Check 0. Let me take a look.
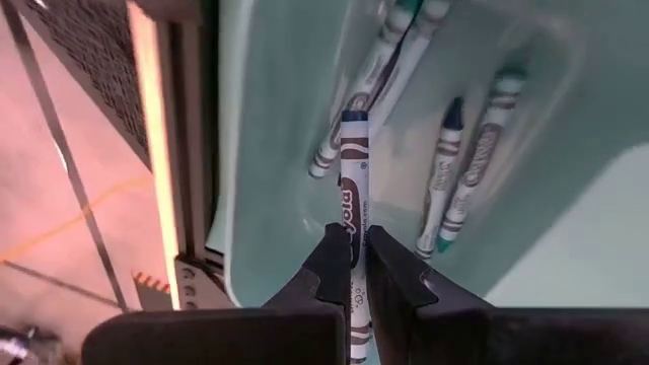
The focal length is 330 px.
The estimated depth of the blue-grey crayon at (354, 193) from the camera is 97 millimeters.
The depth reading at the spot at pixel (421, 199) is 156 millimeters.
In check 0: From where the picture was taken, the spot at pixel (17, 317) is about 3131 millimeters away.
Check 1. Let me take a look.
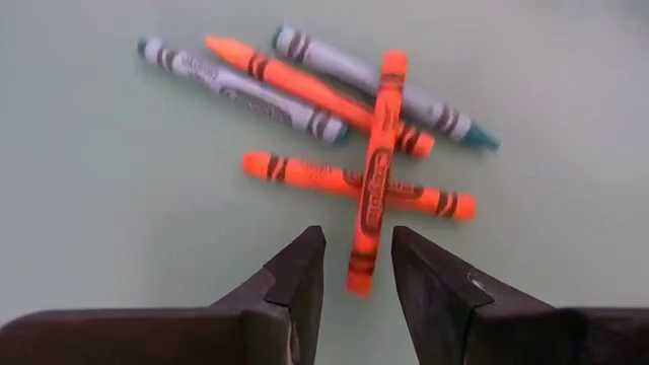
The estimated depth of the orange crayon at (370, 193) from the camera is 111 millimeters.
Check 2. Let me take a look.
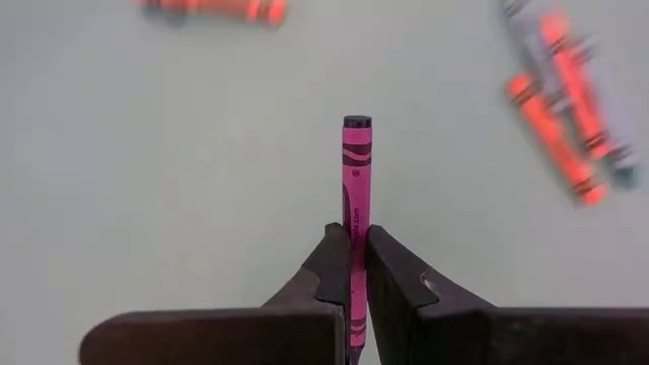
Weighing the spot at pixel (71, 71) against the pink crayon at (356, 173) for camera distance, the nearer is the pink crayon at (356, 173).
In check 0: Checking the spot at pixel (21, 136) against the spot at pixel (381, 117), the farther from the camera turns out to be the spot at pixel (21, 136).
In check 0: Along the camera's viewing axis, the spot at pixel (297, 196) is 168 millimeters out.
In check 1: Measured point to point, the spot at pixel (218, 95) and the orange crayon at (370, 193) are 70 millimeters apart.
